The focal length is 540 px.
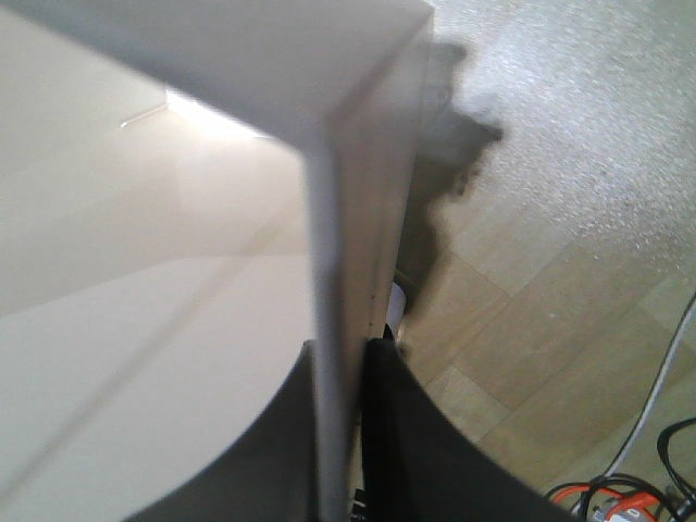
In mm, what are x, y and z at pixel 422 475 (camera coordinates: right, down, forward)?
(10, 30, 69)

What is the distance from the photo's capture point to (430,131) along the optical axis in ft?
2.400

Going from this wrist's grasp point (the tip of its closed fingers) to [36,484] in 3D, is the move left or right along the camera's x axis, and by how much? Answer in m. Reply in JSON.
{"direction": "left", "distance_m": 0.127}

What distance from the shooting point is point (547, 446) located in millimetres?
826

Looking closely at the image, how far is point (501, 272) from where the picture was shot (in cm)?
76.5

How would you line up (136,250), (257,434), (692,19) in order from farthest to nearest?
1. (692,19)
2. (136,250)
3. (257,434)

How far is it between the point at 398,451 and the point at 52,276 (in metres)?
0.316

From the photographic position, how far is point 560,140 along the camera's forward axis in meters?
0.697

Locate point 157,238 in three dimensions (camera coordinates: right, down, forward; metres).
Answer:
(-0.139, -0.002, 0.396)

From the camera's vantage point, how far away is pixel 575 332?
2.508 feet

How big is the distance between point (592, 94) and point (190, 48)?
2.111 ft

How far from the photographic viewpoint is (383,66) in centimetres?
12.7

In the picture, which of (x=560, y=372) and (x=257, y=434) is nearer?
(x=257, y=434)

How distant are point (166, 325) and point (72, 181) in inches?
7.12

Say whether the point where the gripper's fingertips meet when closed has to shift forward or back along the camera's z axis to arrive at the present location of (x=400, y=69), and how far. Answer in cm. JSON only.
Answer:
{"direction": "forward", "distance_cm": 5.1}

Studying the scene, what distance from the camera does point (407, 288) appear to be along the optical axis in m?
0.857

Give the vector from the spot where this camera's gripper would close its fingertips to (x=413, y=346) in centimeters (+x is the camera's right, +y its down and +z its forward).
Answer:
(11.0, 14.3, 76.8)

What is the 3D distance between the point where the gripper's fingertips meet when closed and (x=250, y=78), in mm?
82

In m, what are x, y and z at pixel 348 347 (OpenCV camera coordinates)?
(0.000, 0.022, 0.113)

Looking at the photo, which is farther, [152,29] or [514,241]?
[514,241]

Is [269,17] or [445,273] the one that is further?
[445,273]

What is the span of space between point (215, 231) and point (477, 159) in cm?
42.6

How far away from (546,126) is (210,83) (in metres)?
0.641

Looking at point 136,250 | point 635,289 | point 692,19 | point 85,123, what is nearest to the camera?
point 136,250

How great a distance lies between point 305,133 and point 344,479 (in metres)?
0.064

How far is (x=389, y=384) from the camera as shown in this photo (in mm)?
95

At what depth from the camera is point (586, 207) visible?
71.4cm
